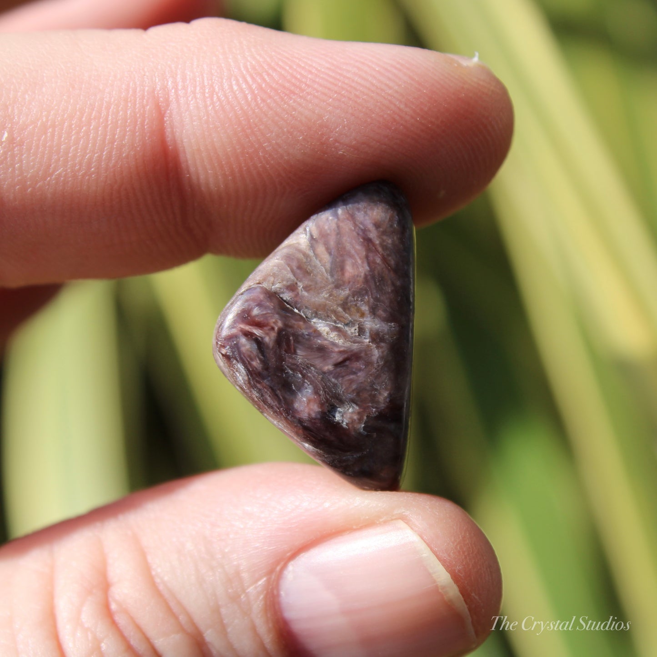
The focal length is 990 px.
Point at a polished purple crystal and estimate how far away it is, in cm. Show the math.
Position in the image: (332, 334)
Endpoints: (330, 466), (340, 198)
Size in pixels = sqrt((340 - 330)**2 + (466 - 198)**2) = 268 px
Physical size ~ 2.2 cm
Distance from the camera = focal length * physical size / size in pixels = 990 * 2.2 / 268 = 8.1 cm
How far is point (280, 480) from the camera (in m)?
0.090
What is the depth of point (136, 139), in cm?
9.1
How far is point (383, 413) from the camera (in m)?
0.081
